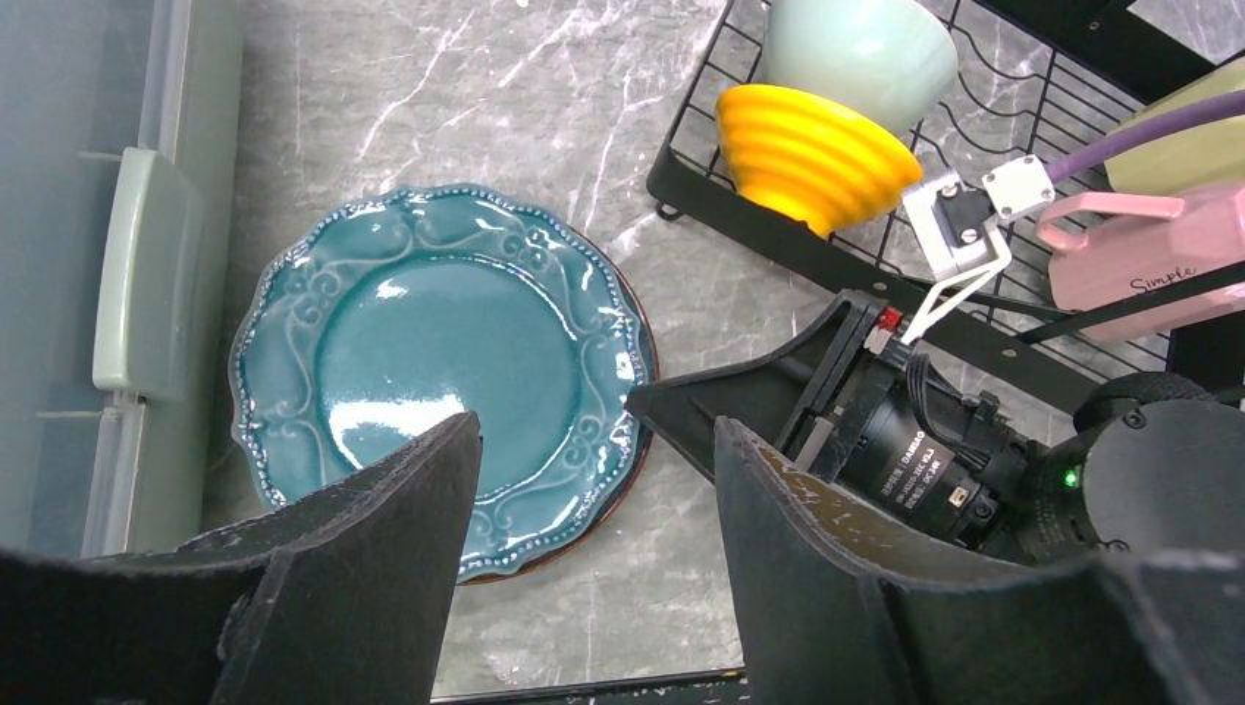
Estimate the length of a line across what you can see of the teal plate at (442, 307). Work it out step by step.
Physical size ≈ 20.7 cm
Edge pixels: (255, 297), (642, 452)
Size in pixels = √((642 - 255)² + (452 - 297)²) = 417 px
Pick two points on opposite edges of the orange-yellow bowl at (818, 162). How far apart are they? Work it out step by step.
Physical size ≈ 6.1 cm
Edge pixels: (781, 212), (837, 104)
Size in pixels = √((837 - 781)² + (212 - 104)²) = 122 px
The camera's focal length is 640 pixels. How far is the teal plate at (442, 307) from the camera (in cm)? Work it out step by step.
Distance = focal length × physical size / size in pixels = 640 × 20.7 / 417 = 31.8 cm
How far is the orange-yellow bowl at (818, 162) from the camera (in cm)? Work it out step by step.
Distance = focal length × physical size / size in pixels = 640 × 6.1 / 122 = 32.0 cm
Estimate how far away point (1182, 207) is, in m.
0.369
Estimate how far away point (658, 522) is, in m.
0.377
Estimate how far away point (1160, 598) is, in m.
0.032
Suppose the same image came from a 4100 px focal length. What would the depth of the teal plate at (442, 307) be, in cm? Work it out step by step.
Distance = focal length × physical size / size in pixels = 4100 × 20.7 / 417 = 203.5 cm
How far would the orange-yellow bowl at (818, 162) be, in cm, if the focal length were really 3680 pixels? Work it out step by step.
Distance = focal length × physical size / size in pixels = 3680 × 6.1 / 122 = 184.0 cm
